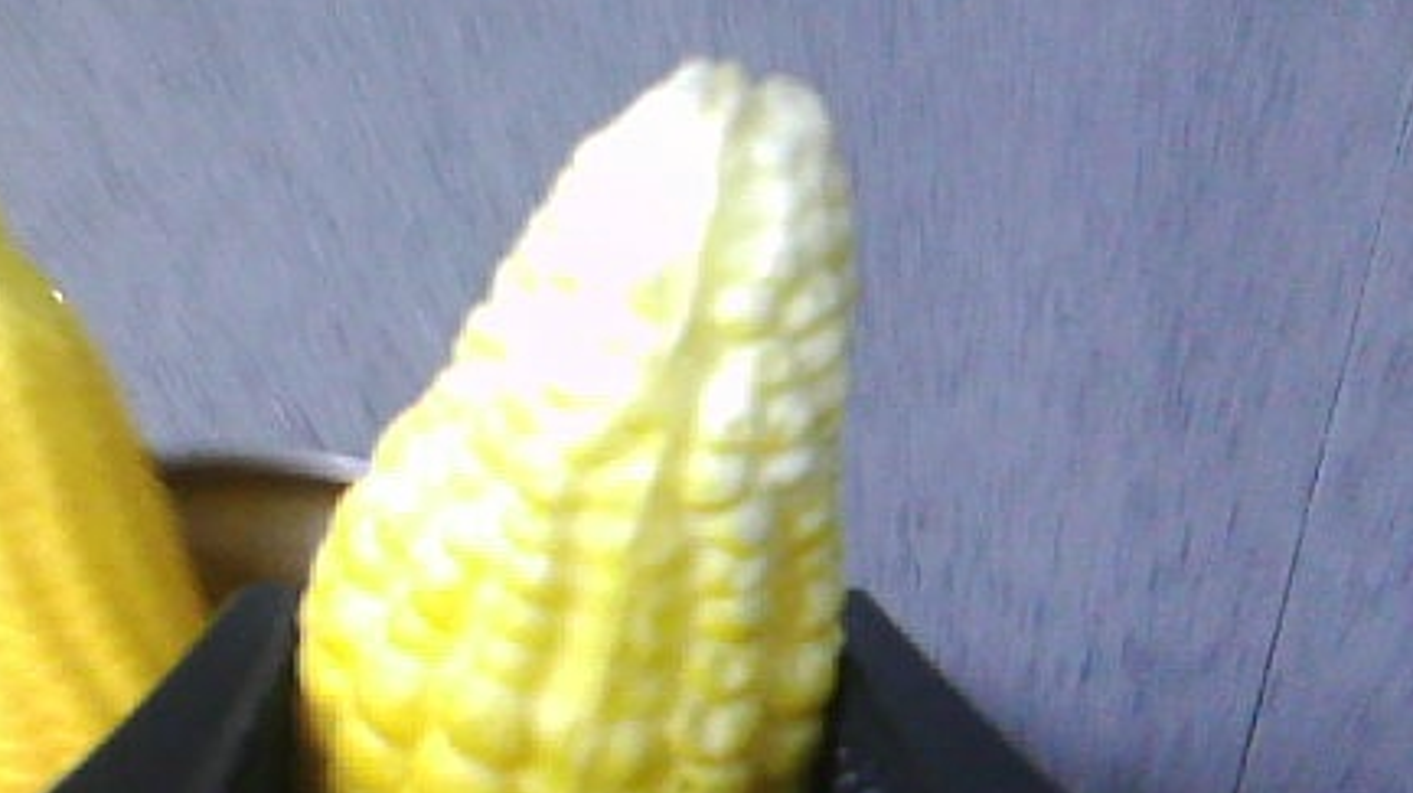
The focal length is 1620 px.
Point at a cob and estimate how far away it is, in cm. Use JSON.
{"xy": [569, 624], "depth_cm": 9.4}
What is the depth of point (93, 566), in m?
0.173
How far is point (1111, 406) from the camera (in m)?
0.380
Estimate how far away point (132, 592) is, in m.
0.176
